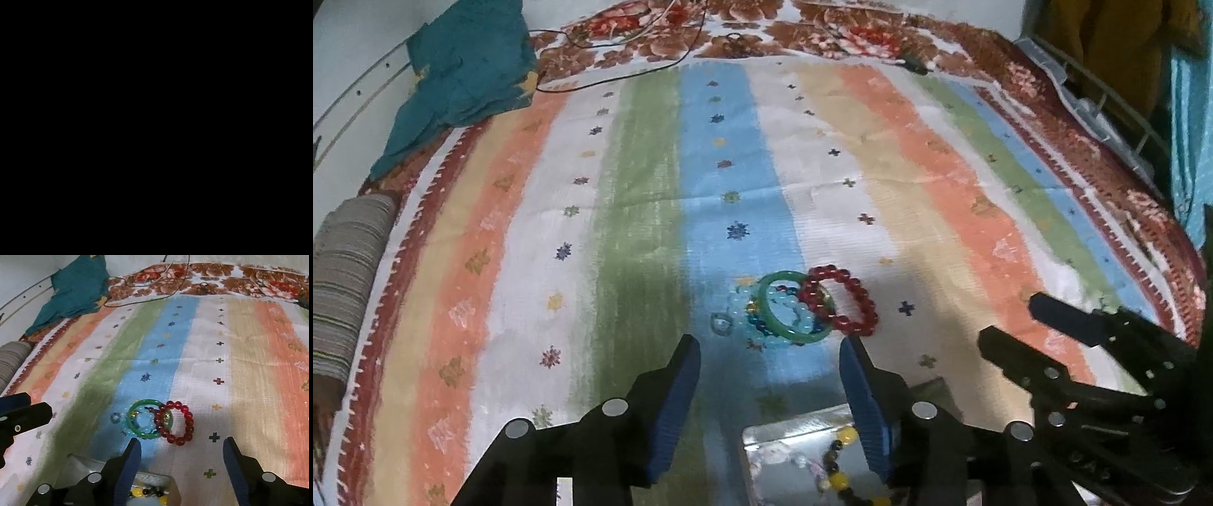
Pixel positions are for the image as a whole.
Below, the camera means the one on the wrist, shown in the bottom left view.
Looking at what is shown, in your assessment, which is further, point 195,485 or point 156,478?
point 195,485

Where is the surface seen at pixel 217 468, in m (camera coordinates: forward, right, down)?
(0.210, 0.080, 0.115)

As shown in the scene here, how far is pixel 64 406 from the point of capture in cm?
36.3

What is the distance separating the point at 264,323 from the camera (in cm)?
44.0

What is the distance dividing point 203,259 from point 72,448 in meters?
0.996

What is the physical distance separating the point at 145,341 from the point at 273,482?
447mm

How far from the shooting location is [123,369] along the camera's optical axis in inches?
16.11

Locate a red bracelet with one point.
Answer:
[178, 426]

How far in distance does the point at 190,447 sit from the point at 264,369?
0.215 m

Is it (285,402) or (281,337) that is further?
(281,337)

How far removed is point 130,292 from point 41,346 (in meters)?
0.471

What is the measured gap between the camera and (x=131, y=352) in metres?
0.451

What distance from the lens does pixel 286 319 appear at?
0.444 meters

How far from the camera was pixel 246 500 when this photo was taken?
0.059m

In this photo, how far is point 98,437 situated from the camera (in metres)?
0.290

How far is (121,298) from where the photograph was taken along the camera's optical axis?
79.8 cm

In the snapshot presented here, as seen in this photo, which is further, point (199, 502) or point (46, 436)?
point (46, 436)

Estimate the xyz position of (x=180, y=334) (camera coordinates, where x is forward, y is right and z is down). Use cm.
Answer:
(46.5, 6.4, -12.0)
